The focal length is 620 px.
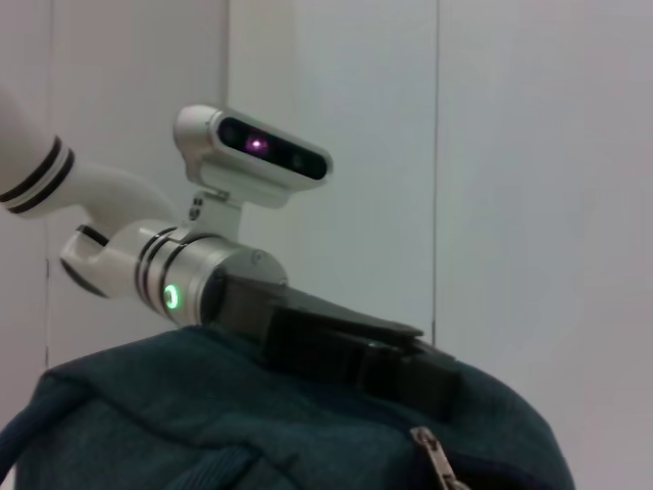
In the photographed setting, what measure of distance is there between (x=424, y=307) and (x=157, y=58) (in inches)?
31.23

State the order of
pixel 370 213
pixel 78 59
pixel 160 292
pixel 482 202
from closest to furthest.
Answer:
pixel 160 292 → pixel 482 202 → pixel 370 213 → pixel 78 59

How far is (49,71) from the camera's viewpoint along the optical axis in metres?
1.133

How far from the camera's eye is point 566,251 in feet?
1.774

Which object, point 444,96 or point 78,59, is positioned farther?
point 78,59

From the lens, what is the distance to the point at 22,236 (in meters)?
1.143

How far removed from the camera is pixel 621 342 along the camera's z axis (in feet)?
1.641

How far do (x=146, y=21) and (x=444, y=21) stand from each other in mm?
731

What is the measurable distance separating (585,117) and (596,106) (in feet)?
0.042

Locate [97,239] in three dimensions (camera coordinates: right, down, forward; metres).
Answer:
(-0.156, -0.005, 0.410)

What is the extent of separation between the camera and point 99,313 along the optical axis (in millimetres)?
1206

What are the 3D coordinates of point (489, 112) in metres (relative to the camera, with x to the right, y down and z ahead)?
(0.155, -0.133, 0.616)

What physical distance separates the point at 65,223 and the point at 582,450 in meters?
0.979

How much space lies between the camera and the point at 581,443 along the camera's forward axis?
0.538 m

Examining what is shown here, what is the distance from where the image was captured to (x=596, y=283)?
51.8 centimetres

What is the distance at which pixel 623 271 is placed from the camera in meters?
0.496

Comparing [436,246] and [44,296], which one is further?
[44,296]

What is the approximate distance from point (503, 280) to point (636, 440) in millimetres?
180

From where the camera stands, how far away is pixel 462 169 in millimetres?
652

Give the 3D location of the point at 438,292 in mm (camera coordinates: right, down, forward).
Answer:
(118, 51, 692)

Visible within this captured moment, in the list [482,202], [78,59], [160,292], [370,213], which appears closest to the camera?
[160,292]

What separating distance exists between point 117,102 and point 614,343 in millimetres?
996
